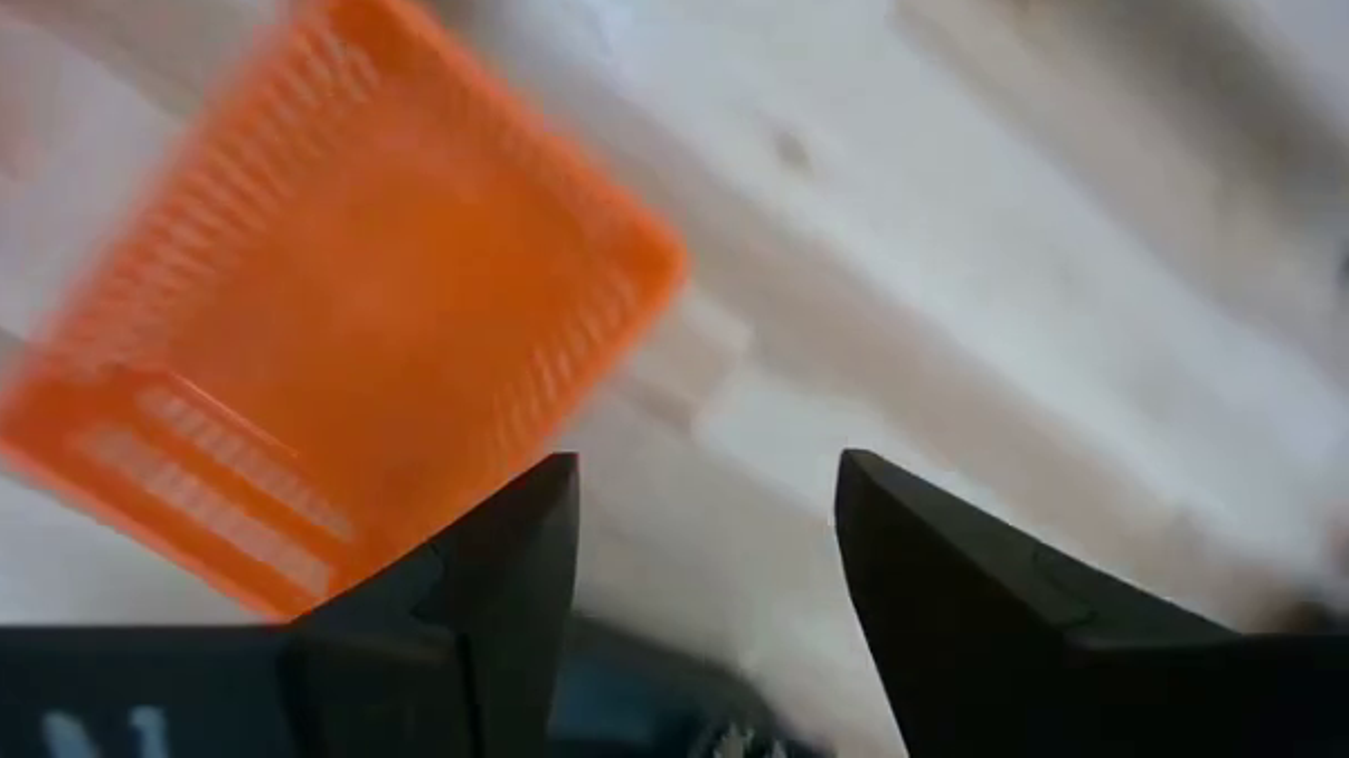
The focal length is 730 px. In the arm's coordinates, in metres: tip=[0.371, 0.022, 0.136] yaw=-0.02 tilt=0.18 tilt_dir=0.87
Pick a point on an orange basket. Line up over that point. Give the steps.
Orange basket: at (388, 276)
Where the gripper would land: (615, 320)
Gap right in the picture ≈ -0.074 m
Gap up in the picture ≈ 0.018 m
Picture right, in the arm's axes = (cos(yaw), sin(yaw)) = (cos(-0.02), sin(-0.02)) = (1.000, -0.020)
Picture up, in the arm's axes = (-sin(yaw), cos(yaw)) = (0.020, 1.000)
Move = gap right × picture right + gap up × picture up = -0.074 × (1.000, -0.020) + 0.018 × (0.020, 1.000) = (-0.074, 0.019) m
Target = tip + move = (0.371, 0.022) + (-0.074, 0.019) = (0.297, 0.041) m
Distance to move = √((-0.074)² + 0.019²) = 0.076 m
Lined up before the move (within 0.02 m)? 0.076 ≥ 0.02, so no
